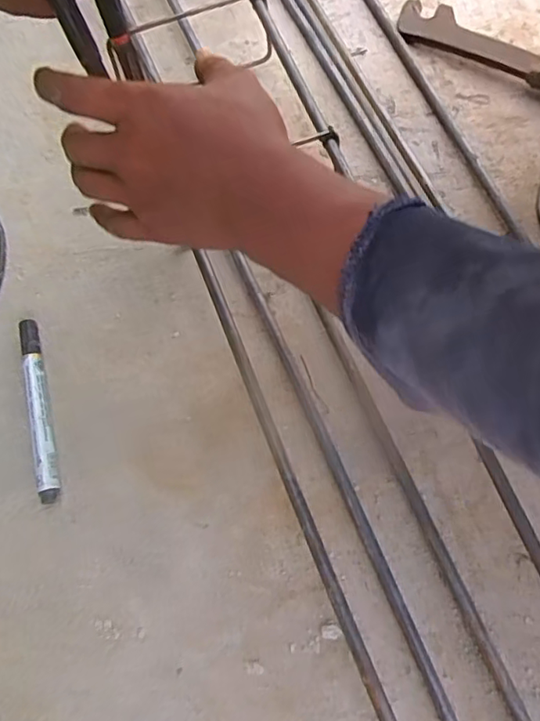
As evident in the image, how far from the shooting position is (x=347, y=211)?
0.262 meters

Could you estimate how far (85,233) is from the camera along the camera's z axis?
49.3 cm

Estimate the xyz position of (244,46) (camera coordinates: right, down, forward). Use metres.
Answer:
(-0.025, -0.311, 0.565)

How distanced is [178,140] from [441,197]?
0.943ft

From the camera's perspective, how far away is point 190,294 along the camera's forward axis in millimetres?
470

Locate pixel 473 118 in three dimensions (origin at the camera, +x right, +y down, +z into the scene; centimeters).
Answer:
(19.1, -22.6, 53.3)

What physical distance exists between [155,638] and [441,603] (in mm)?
195

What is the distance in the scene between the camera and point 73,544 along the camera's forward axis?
0.403 meters

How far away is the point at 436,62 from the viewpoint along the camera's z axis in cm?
55.6

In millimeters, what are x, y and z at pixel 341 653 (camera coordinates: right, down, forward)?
(48, 194, 377)

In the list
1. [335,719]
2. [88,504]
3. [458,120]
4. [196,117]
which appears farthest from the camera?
[458,120]

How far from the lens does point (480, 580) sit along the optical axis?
0.392 meters

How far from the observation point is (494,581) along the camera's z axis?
392mm

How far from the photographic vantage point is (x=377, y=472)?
0.416m

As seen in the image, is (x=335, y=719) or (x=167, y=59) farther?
(x=167, y=59)

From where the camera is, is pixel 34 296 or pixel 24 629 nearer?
pixel 24 629

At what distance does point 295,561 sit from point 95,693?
0.154 m

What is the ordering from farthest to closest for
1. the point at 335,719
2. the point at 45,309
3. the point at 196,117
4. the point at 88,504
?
the point at 45,309 > the point at 88,504 > the point at 335,719 > the point at 196,117

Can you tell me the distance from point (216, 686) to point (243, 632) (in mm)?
36

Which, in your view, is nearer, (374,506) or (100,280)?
(374,506)

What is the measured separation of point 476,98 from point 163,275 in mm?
343

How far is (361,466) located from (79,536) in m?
0.209

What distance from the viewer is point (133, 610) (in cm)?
38.7
